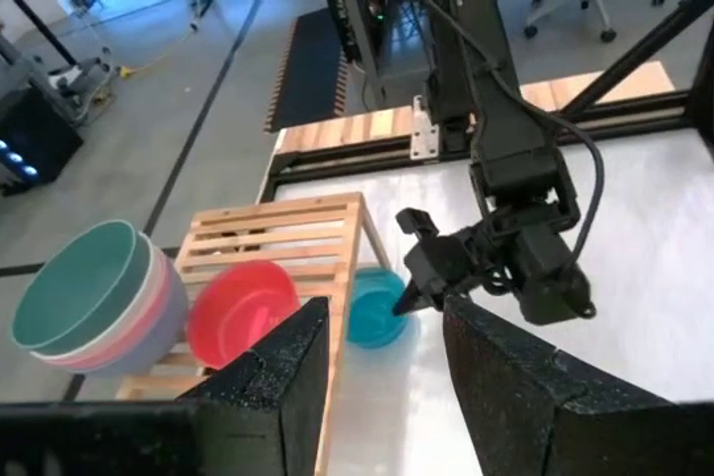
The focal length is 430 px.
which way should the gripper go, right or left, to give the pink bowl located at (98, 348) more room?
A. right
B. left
A
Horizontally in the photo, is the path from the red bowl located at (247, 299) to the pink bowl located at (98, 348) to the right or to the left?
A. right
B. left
B
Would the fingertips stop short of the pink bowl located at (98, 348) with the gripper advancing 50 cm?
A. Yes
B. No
B
